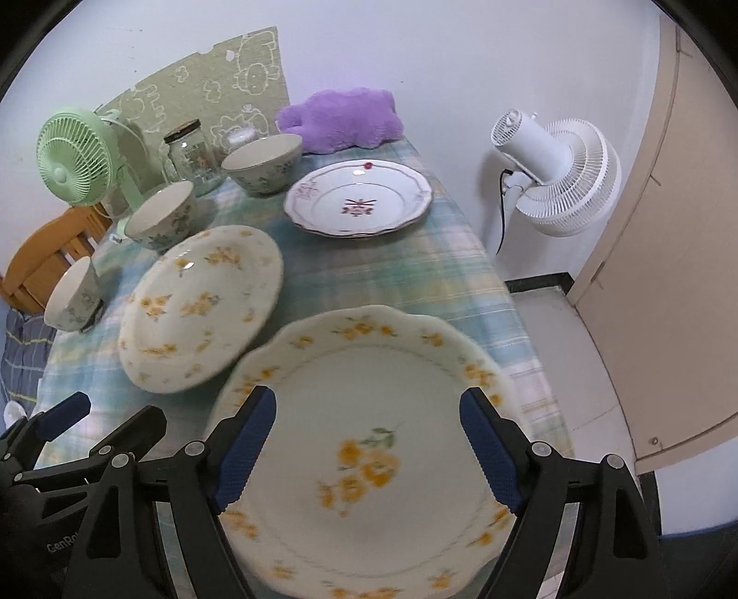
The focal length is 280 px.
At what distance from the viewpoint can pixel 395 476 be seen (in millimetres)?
166

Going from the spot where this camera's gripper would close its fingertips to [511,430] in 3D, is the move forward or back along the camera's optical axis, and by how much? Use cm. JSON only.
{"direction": "back", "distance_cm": 4.9}

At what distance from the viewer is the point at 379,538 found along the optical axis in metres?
0.14

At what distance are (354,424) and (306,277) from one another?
155 mm

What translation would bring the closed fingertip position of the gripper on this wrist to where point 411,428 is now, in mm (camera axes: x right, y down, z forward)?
(30, 42, 54)

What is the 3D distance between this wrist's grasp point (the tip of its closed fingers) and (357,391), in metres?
0.07

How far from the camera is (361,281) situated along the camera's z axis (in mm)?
270

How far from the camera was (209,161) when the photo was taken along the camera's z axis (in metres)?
0.39

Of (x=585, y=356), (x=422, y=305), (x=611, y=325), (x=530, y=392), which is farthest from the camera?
(x=585, y=356)

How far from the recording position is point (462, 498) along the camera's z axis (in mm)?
150

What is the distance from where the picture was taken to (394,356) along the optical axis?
20.4 centimetres

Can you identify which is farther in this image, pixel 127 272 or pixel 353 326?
pixel 127 272

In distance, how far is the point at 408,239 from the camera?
0.981ft

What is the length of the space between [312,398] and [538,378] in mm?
180

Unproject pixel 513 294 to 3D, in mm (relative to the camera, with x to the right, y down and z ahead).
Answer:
(633, -90, 1113)

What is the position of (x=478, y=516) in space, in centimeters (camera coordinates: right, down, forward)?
(7.2, 13.0, 13.9)

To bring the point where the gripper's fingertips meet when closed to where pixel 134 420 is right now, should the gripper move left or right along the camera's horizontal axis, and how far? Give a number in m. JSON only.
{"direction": "left", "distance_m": 0.112}

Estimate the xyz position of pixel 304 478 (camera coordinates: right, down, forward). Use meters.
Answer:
(-0.042, 0.112, 0.169)

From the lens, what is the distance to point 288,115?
413 mm

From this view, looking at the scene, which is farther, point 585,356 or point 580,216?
point 585,356

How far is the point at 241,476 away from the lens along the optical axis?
2.91 inches

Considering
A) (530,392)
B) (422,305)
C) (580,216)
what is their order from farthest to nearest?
1. (580,216)
2. (422,305)
3. (530,392)

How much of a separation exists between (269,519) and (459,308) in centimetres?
22.9

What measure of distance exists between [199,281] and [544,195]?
60.4cm

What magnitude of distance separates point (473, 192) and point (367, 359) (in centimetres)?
65.8

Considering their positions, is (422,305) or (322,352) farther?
(422,305)

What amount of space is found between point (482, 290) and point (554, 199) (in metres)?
0.36
